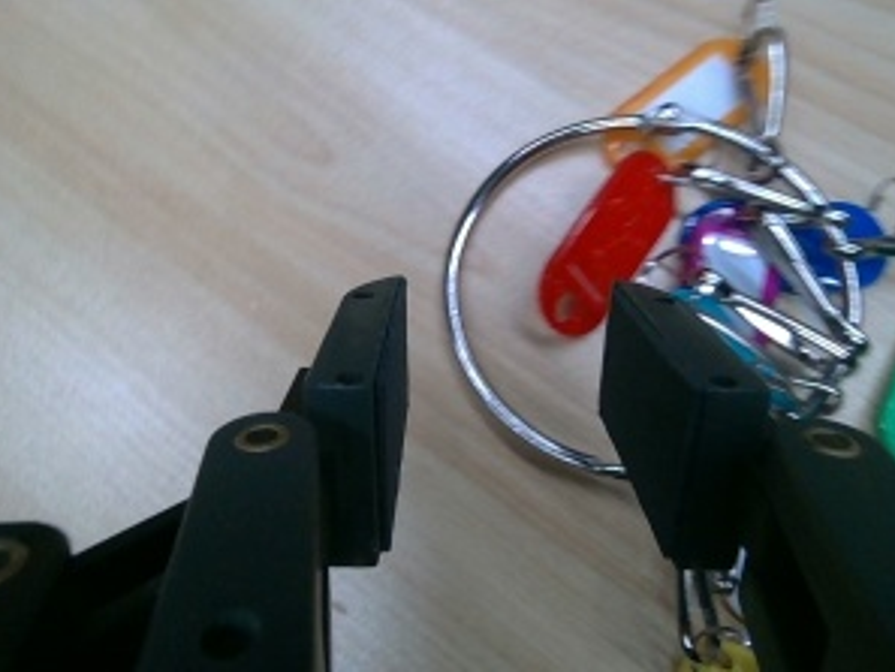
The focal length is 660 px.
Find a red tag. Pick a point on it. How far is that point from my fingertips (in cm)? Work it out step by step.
Where the fingertips would meet: at (505, 348), depth: about 11.2 cm
Red tag: at (625, 218), depth: about 14.6 cm
Forward = object depth - fingertip depth = 14.6 - 11.2 = 3.4 cm
Right of the fingertips: about 2.9 cm
Down from the fingertips: about -2.7 cm
Total distance = sqrt(forward^2 + right^2 + down^2) = sqrt(3.4^2 + 2.9^2 + (-2.7)^2) = 5.2 cm
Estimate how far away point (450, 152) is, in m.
0.16
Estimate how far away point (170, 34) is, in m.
0.17
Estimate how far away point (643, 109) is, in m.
0.16
